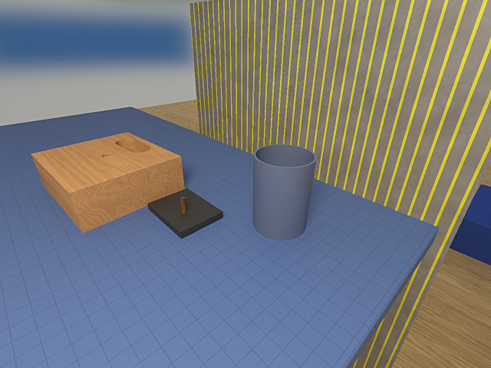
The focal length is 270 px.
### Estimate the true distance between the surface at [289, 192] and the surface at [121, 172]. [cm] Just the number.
22

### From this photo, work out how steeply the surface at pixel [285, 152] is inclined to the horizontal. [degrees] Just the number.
90

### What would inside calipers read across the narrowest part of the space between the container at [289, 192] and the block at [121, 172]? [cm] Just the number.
13

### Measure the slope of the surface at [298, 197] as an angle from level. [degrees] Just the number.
89

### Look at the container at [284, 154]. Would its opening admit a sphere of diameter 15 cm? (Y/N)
N.

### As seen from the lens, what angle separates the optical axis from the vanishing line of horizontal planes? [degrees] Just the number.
28

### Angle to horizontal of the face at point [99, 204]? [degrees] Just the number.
90

